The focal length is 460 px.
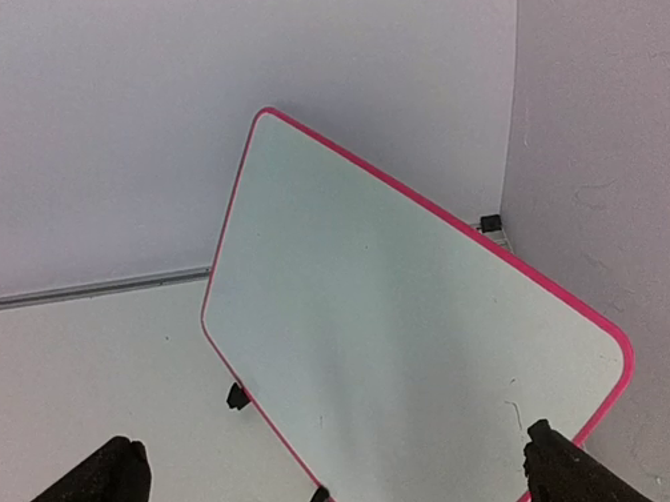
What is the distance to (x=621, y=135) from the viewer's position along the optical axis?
13.06 inches

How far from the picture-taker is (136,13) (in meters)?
0.43

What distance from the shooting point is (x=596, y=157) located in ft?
1.25

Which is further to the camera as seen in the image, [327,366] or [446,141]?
[446,141]

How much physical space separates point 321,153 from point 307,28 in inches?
6.88

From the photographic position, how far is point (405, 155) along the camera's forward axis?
600 millimetres

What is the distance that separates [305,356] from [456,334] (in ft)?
0.56

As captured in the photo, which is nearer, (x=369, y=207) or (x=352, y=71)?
(x=369, y=207)

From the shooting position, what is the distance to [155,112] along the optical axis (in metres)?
0.52

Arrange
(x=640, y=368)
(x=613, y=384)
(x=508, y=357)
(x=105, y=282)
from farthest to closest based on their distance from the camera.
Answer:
(x=105, y=282), (x=640, y=368), (x=508, y=357), (x=613, y=384)

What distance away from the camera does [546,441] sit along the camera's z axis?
0.09 meters

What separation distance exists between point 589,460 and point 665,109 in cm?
29.9

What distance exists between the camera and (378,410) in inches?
14.11

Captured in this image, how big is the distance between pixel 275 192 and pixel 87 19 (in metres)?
0.30

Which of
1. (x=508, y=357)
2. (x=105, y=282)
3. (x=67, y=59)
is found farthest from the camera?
(x=105, y=282)

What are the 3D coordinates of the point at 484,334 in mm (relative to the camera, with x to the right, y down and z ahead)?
(97, 55, 287)

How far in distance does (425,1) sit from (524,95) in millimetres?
169

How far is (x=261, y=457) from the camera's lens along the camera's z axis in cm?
47.7

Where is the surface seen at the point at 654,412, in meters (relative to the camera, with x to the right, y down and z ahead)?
(0.270, 0.138, 0.308)

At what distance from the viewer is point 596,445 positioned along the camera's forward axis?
0.41 metres

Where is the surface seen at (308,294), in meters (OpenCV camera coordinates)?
(-0.024, 0.040, 0.419)

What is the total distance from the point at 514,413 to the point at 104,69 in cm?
54.4

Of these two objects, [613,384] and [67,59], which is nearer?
[613,384]
